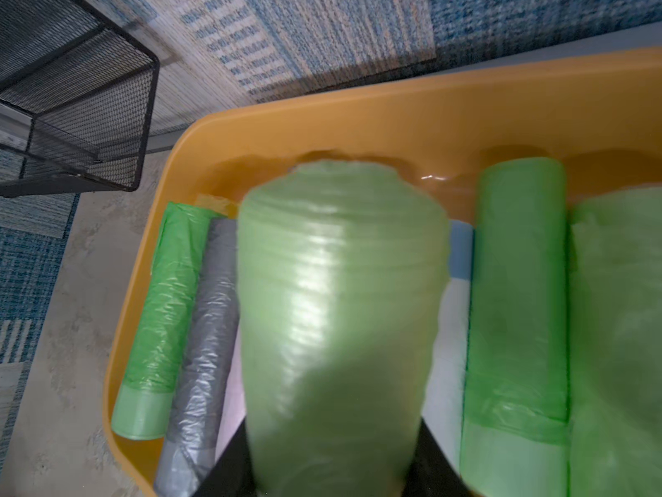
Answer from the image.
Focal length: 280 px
Of pixel (163, 44) and pixel (164, 381), the more distant from the viewpoint is pixel (163, 44).
Pixel (605, 218) sits 11.8 centimeters from the camera.
The distance from the camera to pixel (653, 90) comes out to 11.1 centimeters.
The estimated distance from pixel (653, 90) to pixel (477, 35) is 13.4 centimeters.
